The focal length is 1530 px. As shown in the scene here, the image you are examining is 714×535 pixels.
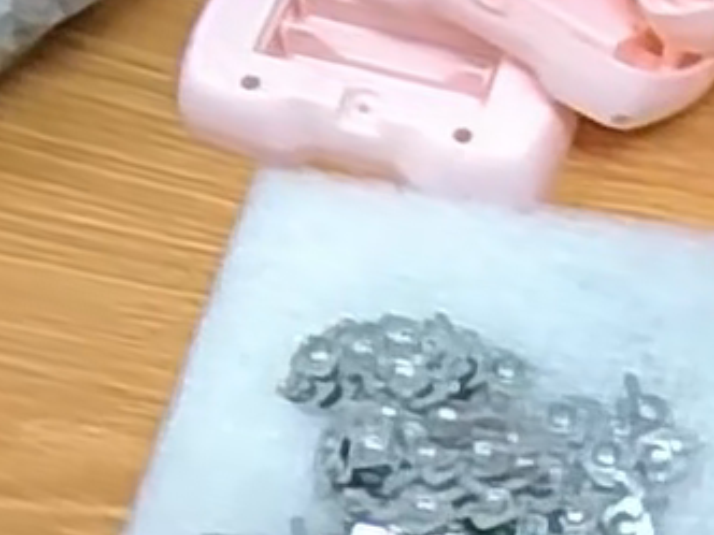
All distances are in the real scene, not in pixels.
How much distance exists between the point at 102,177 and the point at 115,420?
60mm

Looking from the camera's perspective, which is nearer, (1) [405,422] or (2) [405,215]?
(1) [405,422]

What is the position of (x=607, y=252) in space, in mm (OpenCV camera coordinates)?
(53, -3, 322)

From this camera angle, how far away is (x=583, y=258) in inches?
12.63

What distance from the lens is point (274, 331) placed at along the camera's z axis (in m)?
0.314

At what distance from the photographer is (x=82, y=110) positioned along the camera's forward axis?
36.0 centimetres

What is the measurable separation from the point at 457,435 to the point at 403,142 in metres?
0.071

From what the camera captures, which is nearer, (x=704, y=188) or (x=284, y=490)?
(x=284, y=490)

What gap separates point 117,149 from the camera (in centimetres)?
35.3

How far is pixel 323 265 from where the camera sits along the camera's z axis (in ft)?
1.054

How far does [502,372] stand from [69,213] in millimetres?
104

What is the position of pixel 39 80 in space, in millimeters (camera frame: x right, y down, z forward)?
(-72, -43, 365)

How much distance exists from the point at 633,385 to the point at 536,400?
0.067ft

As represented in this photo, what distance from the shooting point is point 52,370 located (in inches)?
12.78

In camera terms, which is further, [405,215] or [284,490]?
[405,215]

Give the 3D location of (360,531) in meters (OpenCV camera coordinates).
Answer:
(0.001, 0.049, 0.287)

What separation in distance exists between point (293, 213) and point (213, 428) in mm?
51

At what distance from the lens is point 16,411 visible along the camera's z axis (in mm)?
321

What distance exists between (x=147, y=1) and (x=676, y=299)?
5.76 inches

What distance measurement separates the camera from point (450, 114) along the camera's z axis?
0.331m

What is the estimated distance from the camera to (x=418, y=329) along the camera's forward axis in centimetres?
31.1
